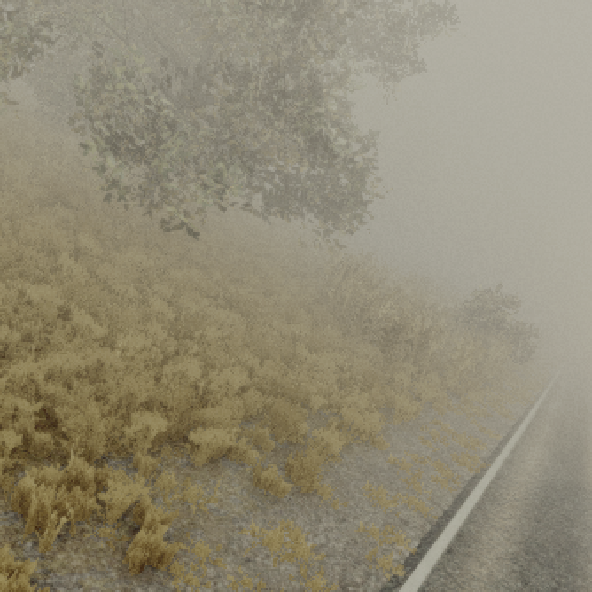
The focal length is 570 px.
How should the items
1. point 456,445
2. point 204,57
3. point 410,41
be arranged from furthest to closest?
point 410,41 > point 204,57 > point 456,445

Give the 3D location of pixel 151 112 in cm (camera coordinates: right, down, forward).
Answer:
(-314, -392, 1397)

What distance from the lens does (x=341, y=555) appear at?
21.2 feet

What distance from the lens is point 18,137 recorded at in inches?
792

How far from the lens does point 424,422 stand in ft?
43.2

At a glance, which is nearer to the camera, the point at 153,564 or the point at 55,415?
the point at 153,564

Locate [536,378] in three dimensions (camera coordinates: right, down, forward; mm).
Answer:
(13889, 4819, 31280)

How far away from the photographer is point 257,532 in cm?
618

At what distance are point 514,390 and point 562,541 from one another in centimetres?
1500

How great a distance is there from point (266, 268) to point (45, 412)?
13550 mm

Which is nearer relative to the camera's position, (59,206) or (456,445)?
(456,445)

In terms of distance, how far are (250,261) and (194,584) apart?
51.0 ft

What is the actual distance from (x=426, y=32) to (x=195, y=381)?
17.0 metres

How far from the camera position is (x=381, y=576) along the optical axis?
6338mm

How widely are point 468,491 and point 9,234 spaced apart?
9668 mm

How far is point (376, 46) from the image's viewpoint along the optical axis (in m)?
21.7

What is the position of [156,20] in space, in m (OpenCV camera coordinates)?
(-4.51, -8.92, 21.46)

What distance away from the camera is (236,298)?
14577mm

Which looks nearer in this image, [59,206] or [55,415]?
[55,415]

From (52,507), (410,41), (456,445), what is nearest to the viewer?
(52,507)

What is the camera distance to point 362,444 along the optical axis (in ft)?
33.2

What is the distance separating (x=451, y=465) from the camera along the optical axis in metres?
11.2

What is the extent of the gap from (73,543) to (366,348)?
1202 centimetres
